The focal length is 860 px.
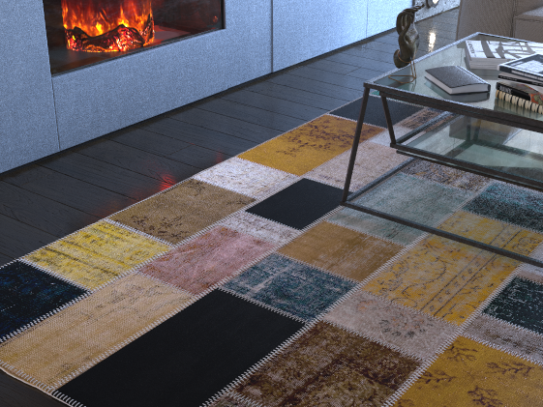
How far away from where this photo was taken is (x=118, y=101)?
3.18 meters

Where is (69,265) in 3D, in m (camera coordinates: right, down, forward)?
(-0.53, 0.16, 2.33)

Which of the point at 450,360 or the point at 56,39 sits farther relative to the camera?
the point at 56,39

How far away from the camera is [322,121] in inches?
131

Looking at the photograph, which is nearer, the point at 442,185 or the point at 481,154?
the point at 481,154

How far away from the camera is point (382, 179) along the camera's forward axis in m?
2.76

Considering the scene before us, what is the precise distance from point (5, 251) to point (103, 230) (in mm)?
263

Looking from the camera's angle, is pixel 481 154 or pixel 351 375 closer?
pixel 351 375

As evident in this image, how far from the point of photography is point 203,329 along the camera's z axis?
205 cm

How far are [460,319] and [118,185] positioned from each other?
1.25 metres

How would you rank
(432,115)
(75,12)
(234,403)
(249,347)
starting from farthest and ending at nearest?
(432,115) → (75,12) → (249,347) → (234,403)

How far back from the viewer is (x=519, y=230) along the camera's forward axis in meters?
2.47

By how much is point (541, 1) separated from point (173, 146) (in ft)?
5.50

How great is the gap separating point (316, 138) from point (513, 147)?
2.69ft

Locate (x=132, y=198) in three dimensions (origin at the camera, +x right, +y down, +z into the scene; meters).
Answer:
(-0.43, -0.02, 2.72)

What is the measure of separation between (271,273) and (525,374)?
0.72 metres

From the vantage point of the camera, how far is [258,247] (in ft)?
7.88

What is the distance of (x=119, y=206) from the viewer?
2668 mm

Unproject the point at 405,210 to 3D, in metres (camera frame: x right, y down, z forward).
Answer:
(0.41, 0.02, 2.60)

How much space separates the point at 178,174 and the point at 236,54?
3.10ft

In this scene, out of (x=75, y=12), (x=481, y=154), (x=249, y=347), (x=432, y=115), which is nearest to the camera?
(x=249, y=347)

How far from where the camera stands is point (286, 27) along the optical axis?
12.7ft

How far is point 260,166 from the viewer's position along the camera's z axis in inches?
115
